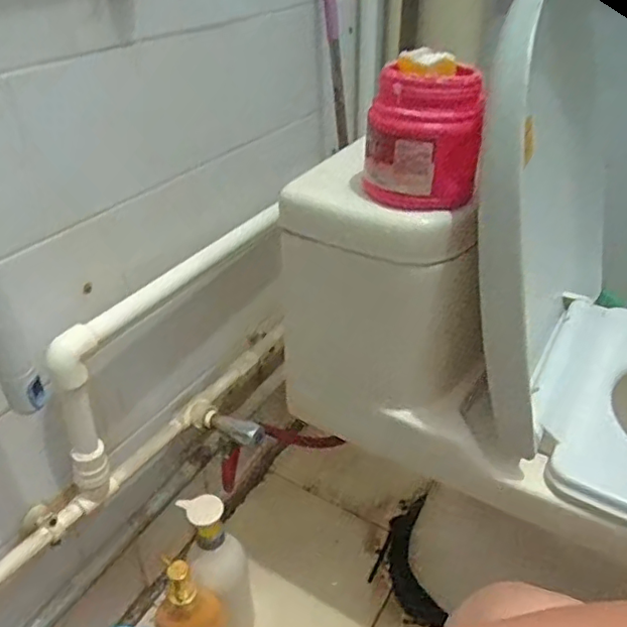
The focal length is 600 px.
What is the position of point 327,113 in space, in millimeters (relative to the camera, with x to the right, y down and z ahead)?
(22, -326, 972)

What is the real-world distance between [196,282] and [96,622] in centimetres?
51.1

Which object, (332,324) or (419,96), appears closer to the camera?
(419,96)

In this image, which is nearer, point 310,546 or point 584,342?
point 584,342

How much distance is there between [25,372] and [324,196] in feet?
0.994

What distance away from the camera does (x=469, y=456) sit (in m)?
0.603

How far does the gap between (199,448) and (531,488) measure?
0.470m

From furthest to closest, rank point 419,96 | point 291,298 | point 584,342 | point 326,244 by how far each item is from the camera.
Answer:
1. point 584,342
2. point 291,298
3. point 326,244
4. point 419,96

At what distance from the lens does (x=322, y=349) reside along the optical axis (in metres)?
0.631

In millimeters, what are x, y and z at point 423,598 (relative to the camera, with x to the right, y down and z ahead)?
(168, 433, 908)

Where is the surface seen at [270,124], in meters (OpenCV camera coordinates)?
(-0.077, -0.338, 1.068)

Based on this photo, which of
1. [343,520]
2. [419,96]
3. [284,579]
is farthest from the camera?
[343,520]

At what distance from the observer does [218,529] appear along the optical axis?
71.5 centimetres

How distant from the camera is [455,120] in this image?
47.8cm

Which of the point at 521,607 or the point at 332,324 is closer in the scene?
the point at 521,607

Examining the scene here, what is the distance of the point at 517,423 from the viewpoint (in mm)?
597

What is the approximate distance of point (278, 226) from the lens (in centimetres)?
58.8

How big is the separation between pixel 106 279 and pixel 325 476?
1.988 ft

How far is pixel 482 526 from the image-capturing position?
0.678m

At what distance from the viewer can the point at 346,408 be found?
64.6 cm

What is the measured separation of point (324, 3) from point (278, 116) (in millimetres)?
234

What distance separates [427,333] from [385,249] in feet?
0.328

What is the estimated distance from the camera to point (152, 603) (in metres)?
0.887
